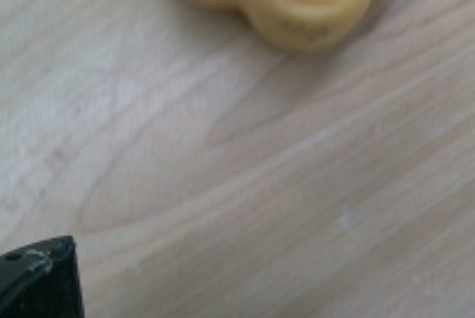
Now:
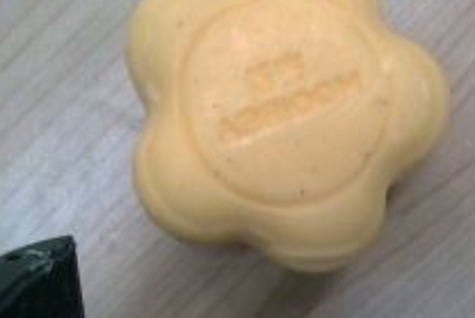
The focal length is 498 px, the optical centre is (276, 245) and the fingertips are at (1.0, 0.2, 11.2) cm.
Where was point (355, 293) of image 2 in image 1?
[333, 106]
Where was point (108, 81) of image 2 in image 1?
out of view
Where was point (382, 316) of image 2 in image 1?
[355, 134]
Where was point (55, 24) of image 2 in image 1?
out of view
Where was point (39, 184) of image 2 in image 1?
out of view
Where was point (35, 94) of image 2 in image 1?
out of view
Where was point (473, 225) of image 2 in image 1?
[455, 64]
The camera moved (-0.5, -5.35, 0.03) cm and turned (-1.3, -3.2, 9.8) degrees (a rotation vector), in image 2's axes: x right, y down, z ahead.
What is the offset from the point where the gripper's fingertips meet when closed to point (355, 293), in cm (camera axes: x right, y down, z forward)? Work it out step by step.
In image 1: (333, 106)
Lens distortion: small
With the camera's turn undone = (333, 106) rotated by (1.3, 3.2, -9.8) degrees = (336, 83)
Parallax in y = 83 - 293 = -210 px
Pixels from centre = 83 - 245 = -162 px
Depth = (focal length * move down - pixels from centre * move ahead) / parallax = (498 * (-5.35) - (-162) * 0.03) / (-210) = (-2664.3 - (-4.86)) / (-210) = -2659.44 / (-210) = 12.7 cm
Right of the camera = (x - centre x) * depth / focal length = (355 - 276) * 12.7 / 498 = 2.0 cm
Down from the camera = (y - centre y) * depth / focal length = (293 - 245) * 12.7 / 498 = 1.2 cm
Offset = (right, down, depth) - fingertips = (2.0, 1.2, 12.7) - (1.0, 0.2, 11.2) = (1.0, 1.0, 1.5) cm
Between the fingers? maybe
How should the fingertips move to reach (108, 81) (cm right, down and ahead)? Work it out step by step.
In image 1: out of view, so can't triangulate
Depth ≈ 11.9 cm
Right of the camera = (x - centre x) * depth / focal length = (108 - 276) * 11.9 / 498 = -4.0 cm
Down from the camera = (y - centre y) * depth / focal length = (81 - 245) * 11.9 / 498 = -3.9 cm
Offset = (right, down, depth) - fingertips = (-4.0, -3.9, 11.9) - (1.0, 0.2, 11.2) = (-5.0, -4.1, 0.7) cm
Between the fingers? no
